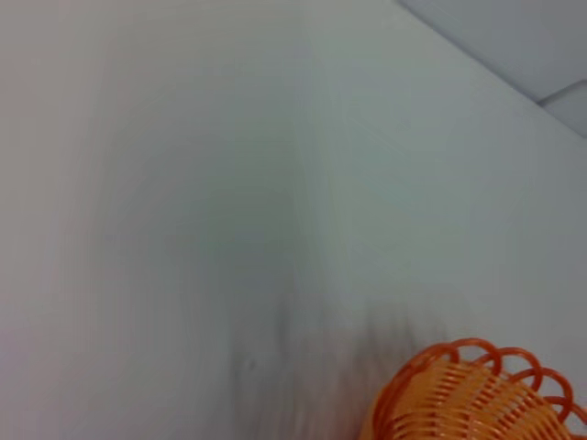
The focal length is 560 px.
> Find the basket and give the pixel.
x=476, y=394
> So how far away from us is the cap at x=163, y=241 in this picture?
Not in frame
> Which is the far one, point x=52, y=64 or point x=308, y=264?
Point x=308, y=264
